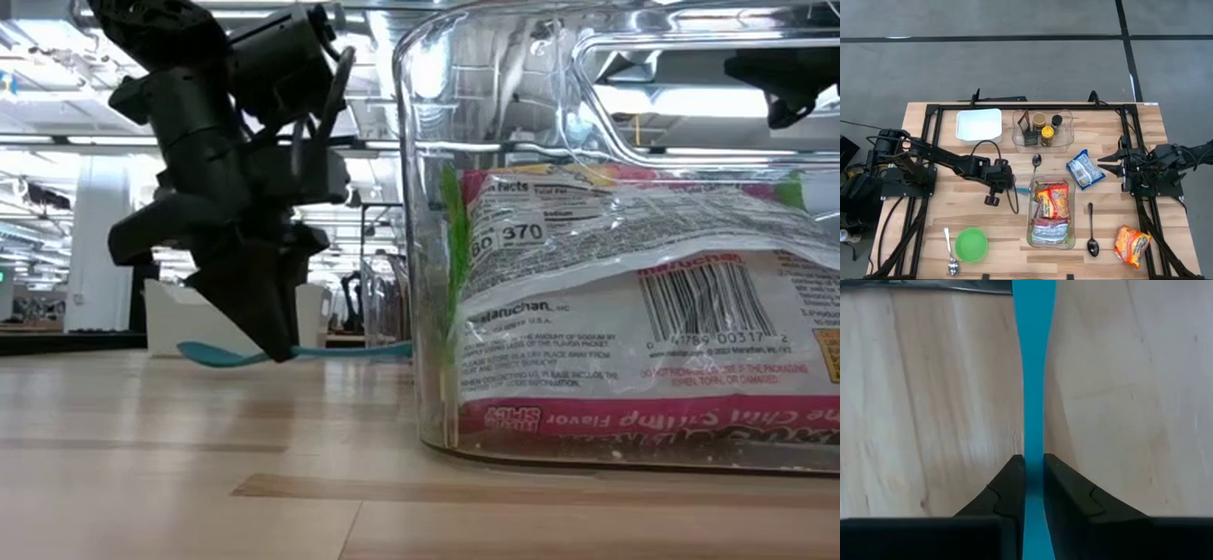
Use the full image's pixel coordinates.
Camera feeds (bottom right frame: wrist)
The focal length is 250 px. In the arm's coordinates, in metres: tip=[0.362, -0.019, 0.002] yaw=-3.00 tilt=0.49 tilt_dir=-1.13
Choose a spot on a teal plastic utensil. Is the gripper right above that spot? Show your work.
Teal plastic utensil: at (1034, 373)
Going straight down, the gripper lands at: (1037, 465)
Error right in the image ≈ 0.000 m
Error up in the image ≈ 0.040 m
Image right, in the arm's axes = (cos(yaw), sin(yaw)) = (cos(-3.00), sin(-3.00)) = (-0.990, -0.141)
Image up, in the arm's axes = (-sin(yaw), cos(yaw)) = (0.141, -0.990)
Move = error right × image right + error up × image up = 0.000 × (-0.990, -0.141) + 0.040 × (0.141, -0.990) = (0.006, -0.040) m
Goal = tip + move = (0.362, -0.019) + (0.006, -0.040) = (0.368, -0.059) m
Distance to move = √(0.006² + (-0.040)²) = 0.040 m
Lined up (within 0.02 m)? 0.040 ≥ 0.02, so no
